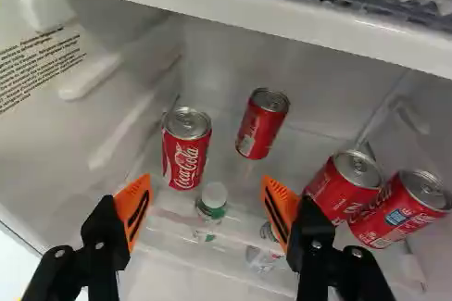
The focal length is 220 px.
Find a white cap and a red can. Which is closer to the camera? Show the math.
White cap: pixel (211, 197), depth ≈ 34.5 cm
Red can: pixel (184, 155), depth ≈ 25.0 cm
Compare the depths: 25.0 < 34.5
Answer: red can
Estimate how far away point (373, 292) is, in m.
0.095
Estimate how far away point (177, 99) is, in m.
0.439
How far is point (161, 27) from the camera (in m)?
0.286
